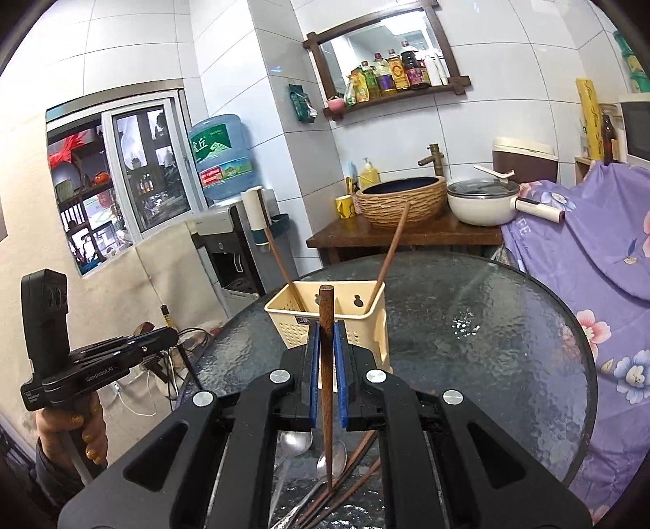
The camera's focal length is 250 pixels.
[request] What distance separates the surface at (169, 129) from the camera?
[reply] about 39.1 inches
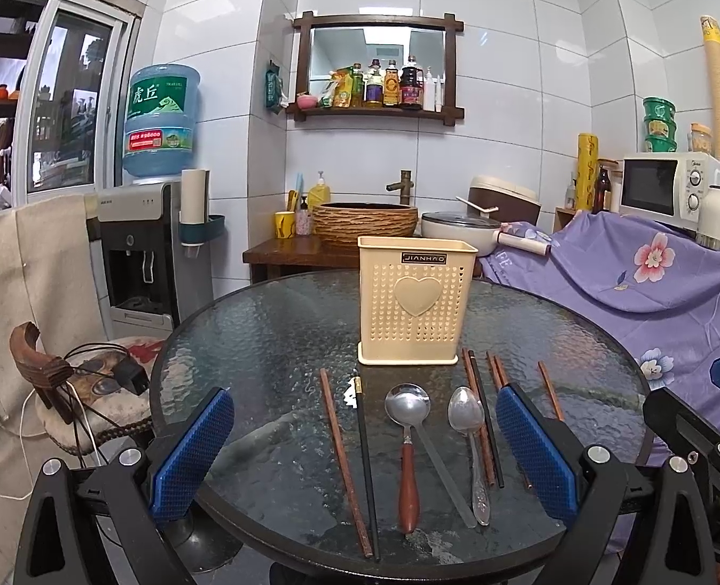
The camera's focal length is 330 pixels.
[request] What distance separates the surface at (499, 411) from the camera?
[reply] about 4.2 inches
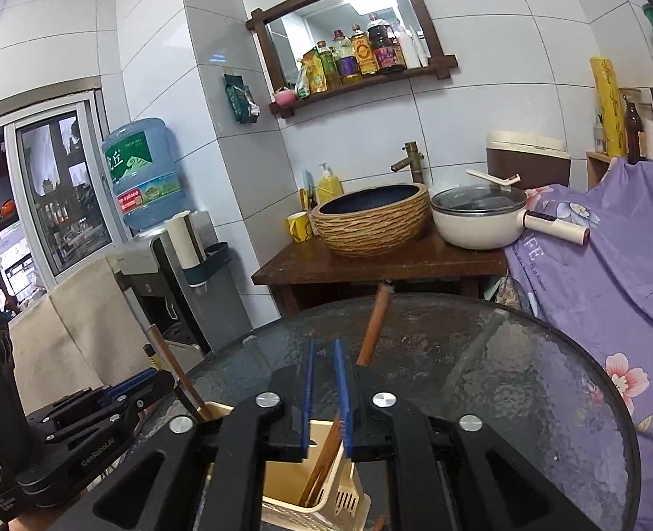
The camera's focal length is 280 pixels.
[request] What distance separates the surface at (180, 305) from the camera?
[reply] about 34.2 inches
